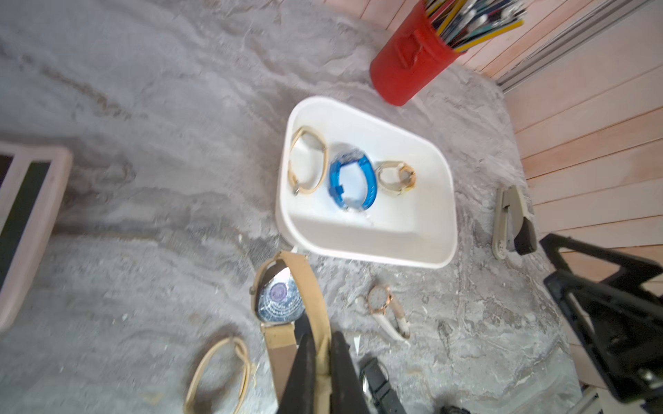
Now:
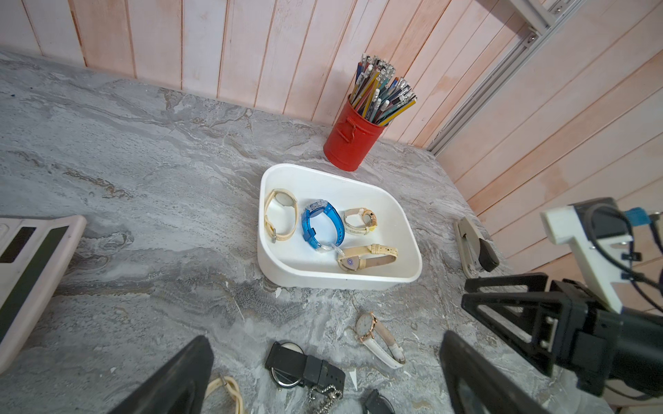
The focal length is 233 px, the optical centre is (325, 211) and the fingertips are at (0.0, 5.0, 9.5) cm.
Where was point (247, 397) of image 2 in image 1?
[255, 353]
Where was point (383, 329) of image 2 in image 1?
[395, 303]
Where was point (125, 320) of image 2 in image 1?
[133, 268]
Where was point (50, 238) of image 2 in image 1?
[32, 176]
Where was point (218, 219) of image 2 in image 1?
[232, 158]
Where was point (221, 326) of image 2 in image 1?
[232, 283]
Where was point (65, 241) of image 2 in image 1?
[49, 183]
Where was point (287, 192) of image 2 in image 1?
[317, 133]
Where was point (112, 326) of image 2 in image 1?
[119, 274]
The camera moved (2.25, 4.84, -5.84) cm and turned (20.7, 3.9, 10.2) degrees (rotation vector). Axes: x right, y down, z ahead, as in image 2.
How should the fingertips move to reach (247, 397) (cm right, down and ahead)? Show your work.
Match in image 1: (255, 353)
Lens distortion: small
With the camera's turn undone = (255, 353) rotated by (-20.7, -3.9, -10.2) degrees = (252, 536)
Parallax in y = 536 - 397 = 139 px
Pixels from centre = 536 - 211 = 325 px
Depth = (focal length * move down - pixels from centre * move ahead) / parallax = (233 * 4.84 - 325 * (-5.84)) / 139 = (1127.72 - (-1898)) / 139 = 3025.72 / 139 = 21.8 cm
Right of the camera ≈ -7.3 cm
Down from the camera ≈ 16.3 cm
Offset = (right, down, depth) - fingertips = (-7.3, 16.3, 21.8) - (0.0, 5.0, 9.5) = (-7.3, 11.3, 12.3) cm
Would closing now pinch that exact spot? no
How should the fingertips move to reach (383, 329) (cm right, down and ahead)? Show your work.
Match in image 1: (395, 303)
Lens distortion: small
With the camera's turn undone = (395, 303) rotated by (-20.7, -3.9, -10.2) degrees = (419, 401)
Parallax in y = 401 - 329 = 72 px
Pixels from centre = 401 - 211 = 190 px
Depth = (focal length * move down - pixels from centre * move ahead) / parallax = (233 * 4.84 - 190 * (-5.84)) / 72 = (1127.72 - (-1109.6)) / 72 = 2237.32 / 72 = 31.1 cm
Right of the camera ≈ 7.7 cm
Down from the camera ≈ 14.8 cm
Offset = (right, down, depth) - fingertips = (7.7, 14.8, 31.1) - (0.0, 5.0, 9.5) = (7.7, 9.8, 21.6) cm
Would closing now pinch that exact spot? no
